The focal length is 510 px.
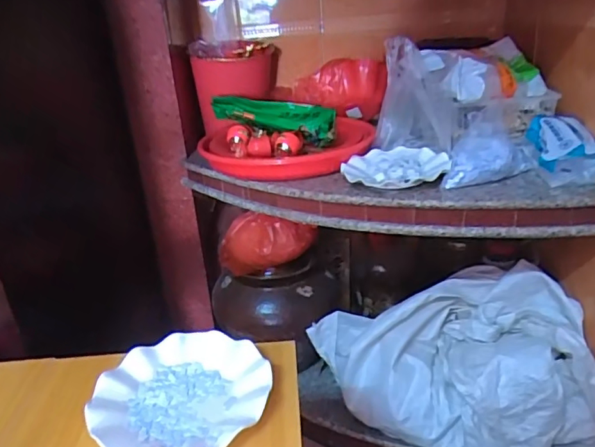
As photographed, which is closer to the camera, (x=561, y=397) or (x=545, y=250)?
(x=561, y=397)

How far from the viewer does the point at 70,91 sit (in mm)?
1043

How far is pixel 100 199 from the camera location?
1.210 m

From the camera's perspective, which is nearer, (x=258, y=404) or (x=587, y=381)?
(x=258, y=404)

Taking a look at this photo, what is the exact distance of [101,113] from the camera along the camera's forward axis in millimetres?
1074

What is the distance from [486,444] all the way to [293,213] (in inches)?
20.71

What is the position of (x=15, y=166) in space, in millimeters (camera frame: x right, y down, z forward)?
(-637, -129, 1139)

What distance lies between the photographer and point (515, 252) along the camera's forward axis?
3.553 ft

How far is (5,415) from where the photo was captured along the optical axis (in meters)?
0.610

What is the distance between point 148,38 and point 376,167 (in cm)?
53.8

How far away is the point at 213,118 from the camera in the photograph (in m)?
1.187

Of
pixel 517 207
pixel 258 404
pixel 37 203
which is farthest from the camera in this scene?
pixel 37 203

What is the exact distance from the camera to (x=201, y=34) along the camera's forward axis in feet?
4.201

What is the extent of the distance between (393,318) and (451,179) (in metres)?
0.315

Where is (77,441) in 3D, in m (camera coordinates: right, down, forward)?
(-0.220, 0.217, 0.504)

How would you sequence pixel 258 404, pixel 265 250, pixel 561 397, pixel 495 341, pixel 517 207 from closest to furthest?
pixel 258 404 → pixel 517 207 → pixel 561 397 → pixel 495 341 → pixel 265 250

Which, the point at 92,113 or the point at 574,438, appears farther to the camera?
the point at 92,113

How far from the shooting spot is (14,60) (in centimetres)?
100.1

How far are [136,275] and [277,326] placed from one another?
1.394ft

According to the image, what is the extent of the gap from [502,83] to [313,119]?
353 mm

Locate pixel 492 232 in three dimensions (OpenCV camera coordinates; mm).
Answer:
(306, 14, 792)

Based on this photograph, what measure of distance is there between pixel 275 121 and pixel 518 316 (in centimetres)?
62.7

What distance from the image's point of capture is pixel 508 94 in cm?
89.9
